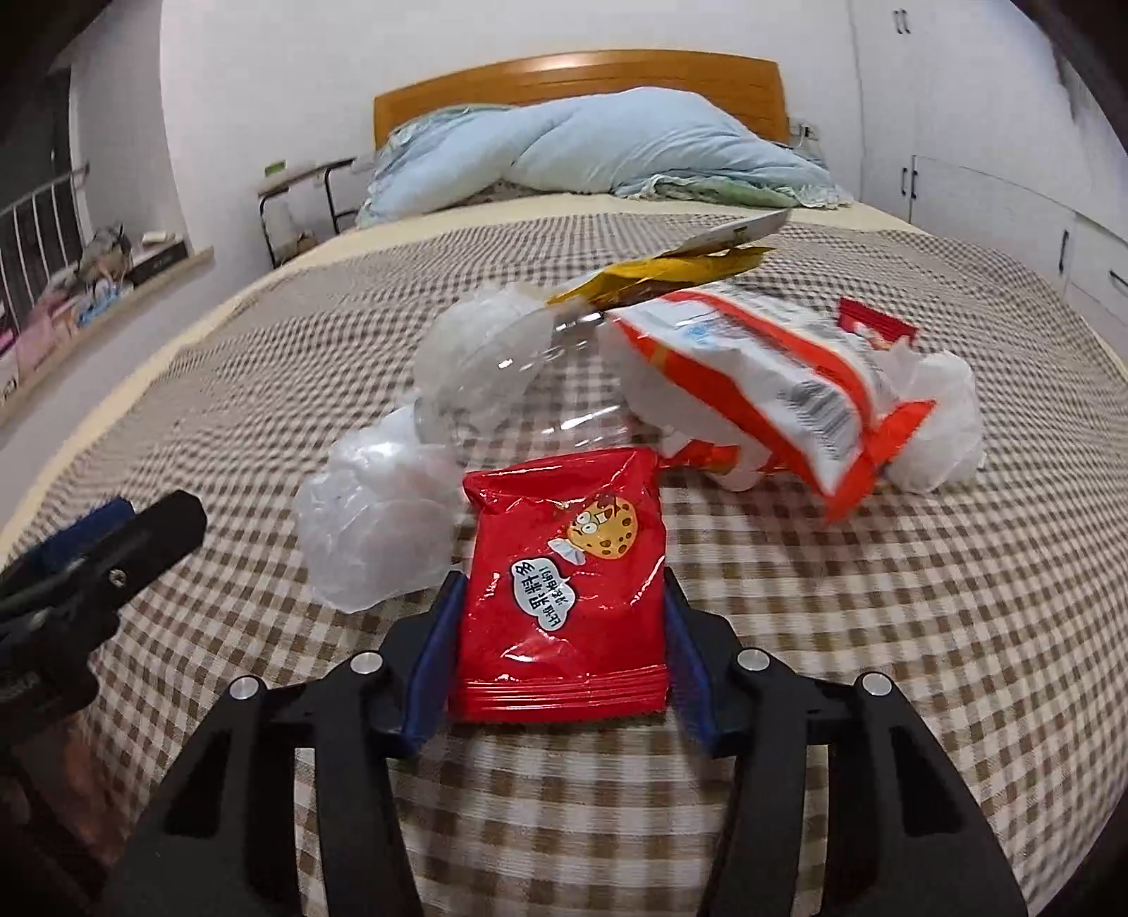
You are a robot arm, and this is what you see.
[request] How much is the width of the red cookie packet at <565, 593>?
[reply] 52 millimetres
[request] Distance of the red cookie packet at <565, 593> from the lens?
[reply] 110 millimetres
